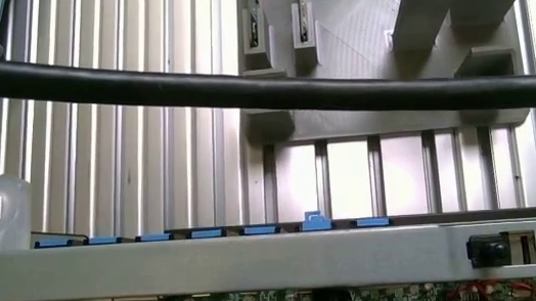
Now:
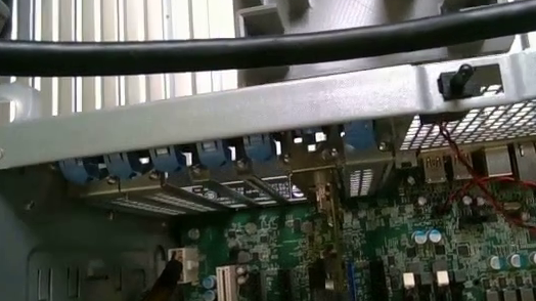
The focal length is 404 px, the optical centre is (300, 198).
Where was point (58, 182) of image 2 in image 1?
hidden
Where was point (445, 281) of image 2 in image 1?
out of view
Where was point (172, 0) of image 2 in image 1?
[174, 47]
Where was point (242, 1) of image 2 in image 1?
[248, 58]
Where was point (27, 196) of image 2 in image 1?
out of view
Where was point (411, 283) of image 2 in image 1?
out of view
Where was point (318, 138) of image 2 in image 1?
hidden
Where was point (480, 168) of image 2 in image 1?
hidden
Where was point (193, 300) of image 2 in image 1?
out of view
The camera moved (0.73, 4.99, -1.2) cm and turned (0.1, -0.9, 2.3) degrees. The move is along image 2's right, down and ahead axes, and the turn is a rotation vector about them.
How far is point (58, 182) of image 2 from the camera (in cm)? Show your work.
Match in image 1: hidden, so can't triangulate
Depth: about 18.0 cm
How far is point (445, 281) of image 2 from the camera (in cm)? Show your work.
Match in image 1: out of view, so can't triangulate
Depth: about 24.6 cm
